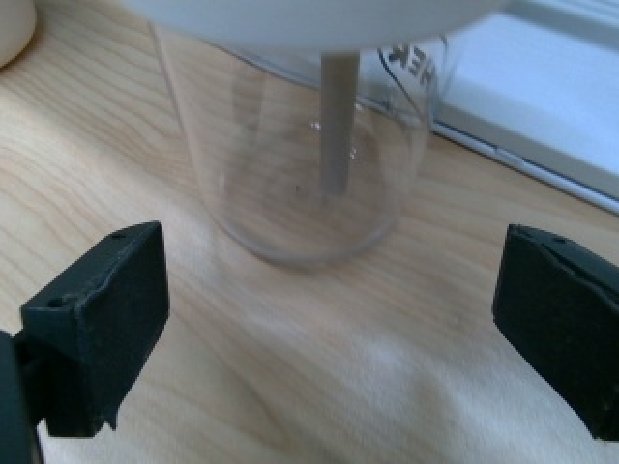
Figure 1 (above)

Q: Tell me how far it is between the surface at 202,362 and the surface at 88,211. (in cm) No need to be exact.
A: I'd say 7 centimeters.
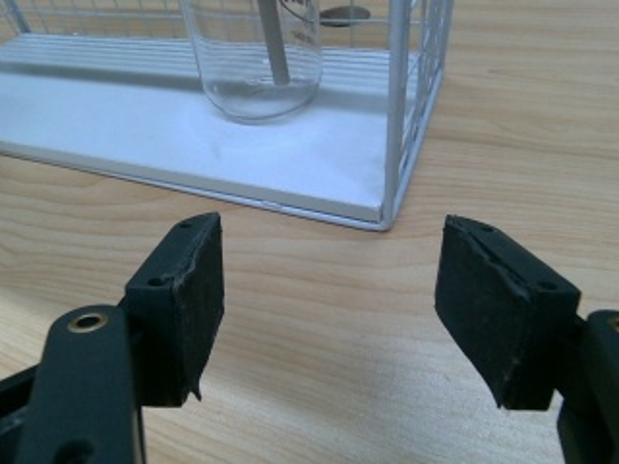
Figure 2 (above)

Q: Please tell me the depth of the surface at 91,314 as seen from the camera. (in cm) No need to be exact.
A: Estimated at 7 centimeters.
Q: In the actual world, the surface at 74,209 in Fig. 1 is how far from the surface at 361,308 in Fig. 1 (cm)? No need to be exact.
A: That's roughly 11 centimeters.
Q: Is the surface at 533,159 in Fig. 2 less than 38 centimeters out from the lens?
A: yes
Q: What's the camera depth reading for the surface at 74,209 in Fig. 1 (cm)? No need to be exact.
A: I'd estimate 15 centimeters.
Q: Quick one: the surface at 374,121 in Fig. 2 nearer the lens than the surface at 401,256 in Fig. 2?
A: no
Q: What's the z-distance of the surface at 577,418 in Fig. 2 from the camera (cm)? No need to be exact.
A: 7 centimeters.
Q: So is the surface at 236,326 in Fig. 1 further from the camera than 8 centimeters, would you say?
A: yes
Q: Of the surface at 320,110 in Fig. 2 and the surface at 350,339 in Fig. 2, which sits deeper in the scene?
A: It's the surface at 320,110 in Fig. 2.
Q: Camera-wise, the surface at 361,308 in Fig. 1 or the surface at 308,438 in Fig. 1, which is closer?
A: Going with the surface at 308,438 in Fig. 1.
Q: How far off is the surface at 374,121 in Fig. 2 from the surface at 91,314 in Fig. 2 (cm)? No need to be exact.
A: They're about 20 centimeters apart.
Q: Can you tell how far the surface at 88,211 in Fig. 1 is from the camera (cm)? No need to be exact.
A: About 15 centimeters.
